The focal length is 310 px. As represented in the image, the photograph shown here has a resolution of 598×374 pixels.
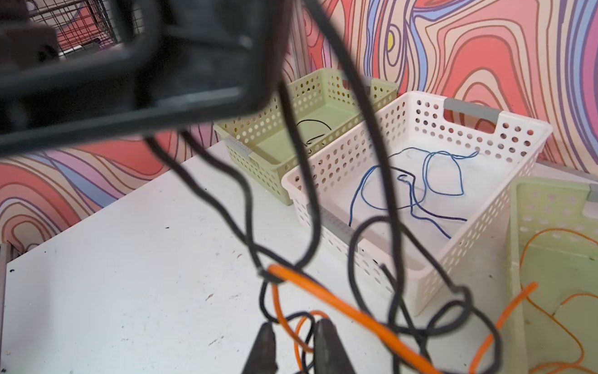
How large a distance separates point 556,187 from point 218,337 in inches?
15.35

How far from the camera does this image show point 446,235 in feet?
1.270

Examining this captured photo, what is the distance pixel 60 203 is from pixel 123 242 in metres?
0.209

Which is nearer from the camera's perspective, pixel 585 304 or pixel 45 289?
pixel 585 304

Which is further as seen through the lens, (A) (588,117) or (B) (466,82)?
(B) (466,82)

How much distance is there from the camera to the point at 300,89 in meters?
0.657

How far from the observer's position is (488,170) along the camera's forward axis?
1.499 feet

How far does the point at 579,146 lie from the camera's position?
450 mm

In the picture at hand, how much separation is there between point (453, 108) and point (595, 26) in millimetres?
178

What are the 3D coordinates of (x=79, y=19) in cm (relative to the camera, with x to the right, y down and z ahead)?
(-37.3, -26.6, 48.7)

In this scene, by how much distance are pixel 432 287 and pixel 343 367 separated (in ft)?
0.936

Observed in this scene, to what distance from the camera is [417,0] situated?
51.9 cm

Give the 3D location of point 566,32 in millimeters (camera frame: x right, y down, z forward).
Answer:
(353, -192, 397)

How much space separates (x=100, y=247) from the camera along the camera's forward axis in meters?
0.502

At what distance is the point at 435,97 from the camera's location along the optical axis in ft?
1.604

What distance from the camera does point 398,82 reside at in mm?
629

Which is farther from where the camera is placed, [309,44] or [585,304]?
[309,44]
